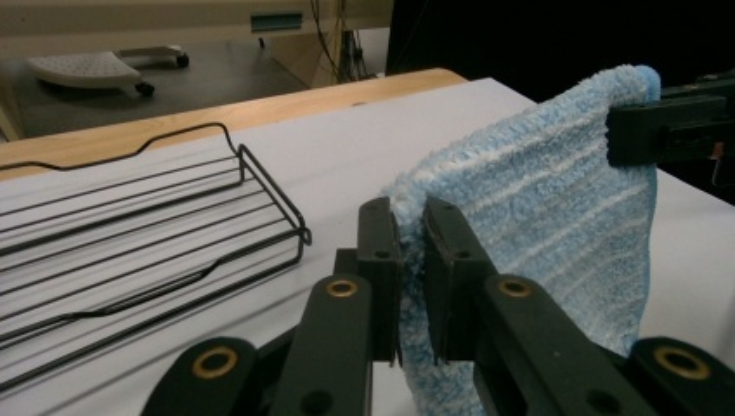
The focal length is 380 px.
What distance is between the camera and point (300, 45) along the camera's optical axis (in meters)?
1.829

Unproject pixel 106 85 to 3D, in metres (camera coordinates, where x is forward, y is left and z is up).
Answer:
(1.482, 1.039, 0.487)

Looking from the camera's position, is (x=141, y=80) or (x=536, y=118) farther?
(x=141, y=80)

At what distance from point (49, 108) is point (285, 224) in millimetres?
1640

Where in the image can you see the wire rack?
[156,233]

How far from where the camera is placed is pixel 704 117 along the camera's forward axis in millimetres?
141

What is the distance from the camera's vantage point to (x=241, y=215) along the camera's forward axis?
321mm

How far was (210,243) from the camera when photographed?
0.293 metres

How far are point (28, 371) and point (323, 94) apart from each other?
1.457 feet

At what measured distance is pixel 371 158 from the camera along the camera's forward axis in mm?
413

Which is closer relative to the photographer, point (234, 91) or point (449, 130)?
point (449, 130)

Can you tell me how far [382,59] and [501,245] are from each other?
2063 mm

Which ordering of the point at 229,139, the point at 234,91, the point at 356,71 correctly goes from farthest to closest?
the point at 356,71 → the point at 234,91 → the point at 229,139

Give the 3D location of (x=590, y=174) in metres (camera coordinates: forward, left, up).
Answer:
(0.145, -0.086, 0.013)

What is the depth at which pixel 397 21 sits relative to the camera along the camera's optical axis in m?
1.438

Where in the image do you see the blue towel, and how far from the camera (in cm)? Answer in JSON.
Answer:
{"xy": [538, 217], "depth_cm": 13.9}

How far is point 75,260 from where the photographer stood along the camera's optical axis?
0.264 metres

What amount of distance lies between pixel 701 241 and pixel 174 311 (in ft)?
1.597

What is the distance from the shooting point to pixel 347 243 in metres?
0.314
